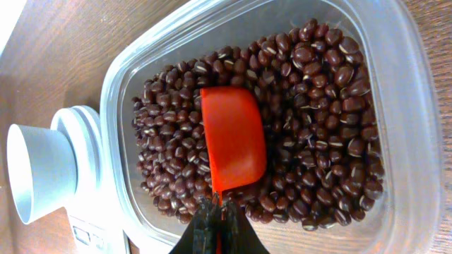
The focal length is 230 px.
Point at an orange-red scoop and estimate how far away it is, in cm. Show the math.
Pixel: (231, 115)
Opposite edges: (227, 86), (241, 186)
Span in pixels = sqrt((241 - 227)**2 + (186 - 86)**2) = 101 px
Physical span ~ 4.7 cm
Depth = focal length * physical span / span in pixels = 230 * 4.7 / 101 = 10.7 cm
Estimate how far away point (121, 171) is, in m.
0.149
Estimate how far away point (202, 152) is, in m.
0.123
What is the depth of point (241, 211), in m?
0.081
